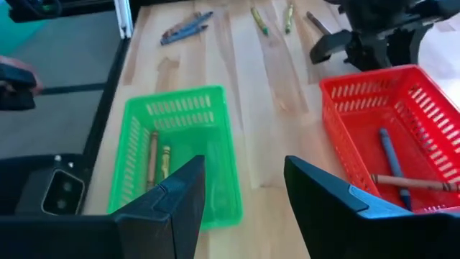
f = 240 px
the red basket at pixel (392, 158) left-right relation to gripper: right
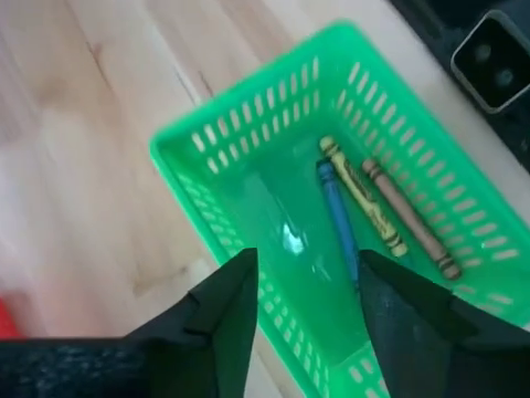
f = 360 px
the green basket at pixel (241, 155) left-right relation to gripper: left
